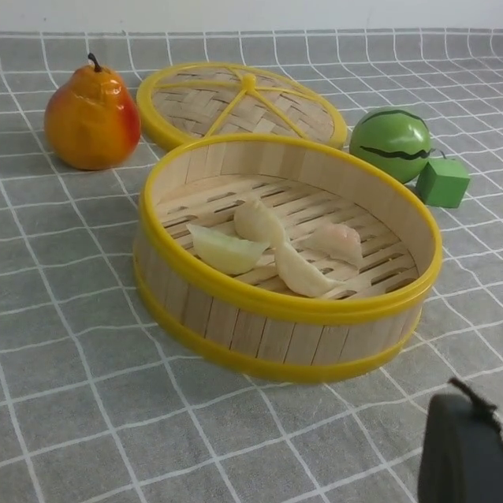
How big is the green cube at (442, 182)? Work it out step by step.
True size ≈ 5.0 cm
Edge pixels: (417, 179), (468, 185)
Size in the image = sqrt((468 - 417)^2 + (185 - 179)^2) = 51 px
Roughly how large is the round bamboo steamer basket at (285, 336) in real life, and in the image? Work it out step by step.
True size ≈ 20.0 cm
Edge pixels: (140, 207), (421, 308)
Size in the image = sqrt((421 - 140)^2 + (308 - 207)^2) = 299 px
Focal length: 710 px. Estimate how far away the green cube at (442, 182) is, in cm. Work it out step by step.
Depth = focal length * true size / size in the image = 710 * 5.0 / 51 = 69.6 cm
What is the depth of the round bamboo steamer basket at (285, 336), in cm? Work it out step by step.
Depth = focal length * true size / size in the image = 710 * 20.0 / 299 = 47.5 cm
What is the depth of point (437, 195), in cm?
67.8
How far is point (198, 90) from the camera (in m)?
0.753
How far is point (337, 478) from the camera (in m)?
0.425
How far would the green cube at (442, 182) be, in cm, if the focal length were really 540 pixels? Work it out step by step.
Depth = focal length * true size / size in the image = 540 * 5.0 / 51 = 52.9 cm
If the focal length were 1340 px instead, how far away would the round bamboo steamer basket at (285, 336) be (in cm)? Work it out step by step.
Depth = focal length * true size / size in the image = 1340 * 20.0 / 299 = 89.6 cm
